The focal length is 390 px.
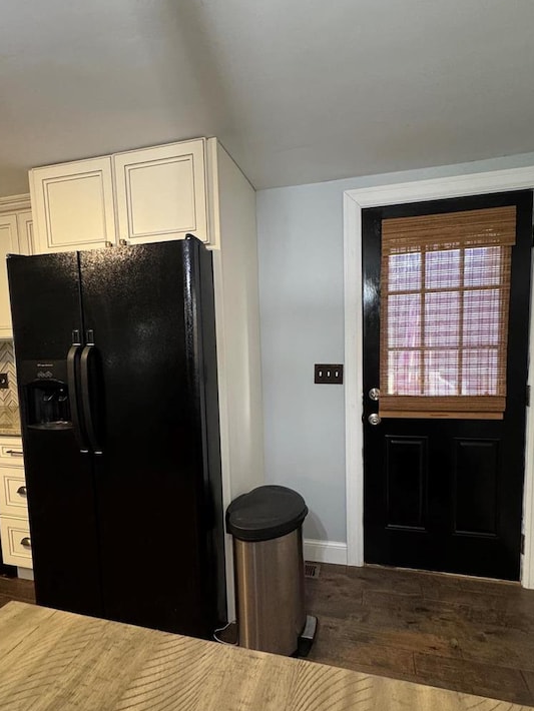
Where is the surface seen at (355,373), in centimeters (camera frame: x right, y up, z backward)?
(53, -11, -233)

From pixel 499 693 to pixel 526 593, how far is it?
2.59 ft

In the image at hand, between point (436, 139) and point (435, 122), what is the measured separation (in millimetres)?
157

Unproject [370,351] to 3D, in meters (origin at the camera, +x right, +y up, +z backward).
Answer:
(0.62, 0.01, -2.33)

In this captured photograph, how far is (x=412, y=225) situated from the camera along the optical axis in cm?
224

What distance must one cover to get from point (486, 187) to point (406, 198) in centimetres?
40

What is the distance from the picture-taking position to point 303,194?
2.39 m

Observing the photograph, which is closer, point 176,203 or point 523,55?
point 523,55

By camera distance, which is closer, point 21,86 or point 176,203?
point 21,86

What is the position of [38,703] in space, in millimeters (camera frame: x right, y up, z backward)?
(-373, -569, -595)

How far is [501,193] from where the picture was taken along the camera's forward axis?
2.14 m

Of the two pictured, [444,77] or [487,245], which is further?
[487,245]

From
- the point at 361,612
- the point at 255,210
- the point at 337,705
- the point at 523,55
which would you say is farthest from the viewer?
the point at 255,210

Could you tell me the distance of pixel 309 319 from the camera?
2.40 m

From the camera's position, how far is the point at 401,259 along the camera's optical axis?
7.44ft

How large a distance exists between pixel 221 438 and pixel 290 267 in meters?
1.15

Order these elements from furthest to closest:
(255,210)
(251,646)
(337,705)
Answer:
(255,210), (251,646), (337,705)

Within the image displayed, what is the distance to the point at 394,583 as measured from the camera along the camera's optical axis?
7.16 feet

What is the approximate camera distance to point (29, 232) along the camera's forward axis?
8.46ft

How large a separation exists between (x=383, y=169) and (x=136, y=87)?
1.35 m

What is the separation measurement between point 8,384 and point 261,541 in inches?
96.4

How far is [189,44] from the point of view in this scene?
4.26 ft

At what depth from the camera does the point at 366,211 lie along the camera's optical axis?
232cm
